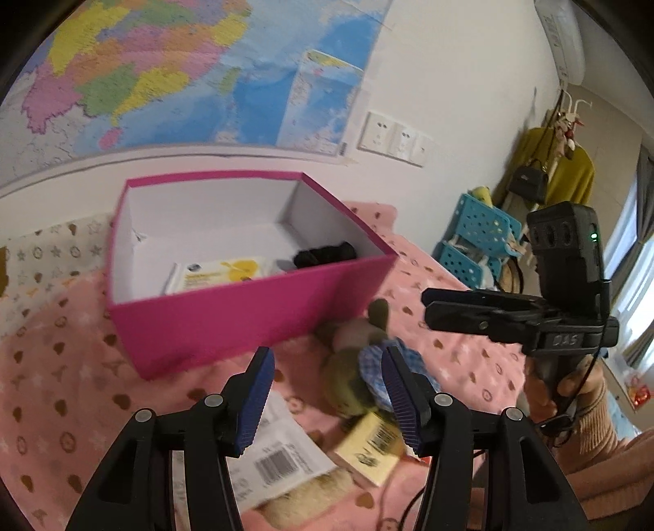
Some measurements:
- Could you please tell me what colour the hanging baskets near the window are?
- The hanging baskets are blue.
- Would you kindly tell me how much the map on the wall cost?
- Can't tell from the photo.
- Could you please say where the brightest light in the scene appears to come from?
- The brightest light appears to come from the window on the right.
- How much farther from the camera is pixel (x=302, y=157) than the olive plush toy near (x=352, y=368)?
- 20.6 cm
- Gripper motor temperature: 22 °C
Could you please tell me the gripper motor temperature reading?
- 22 °C
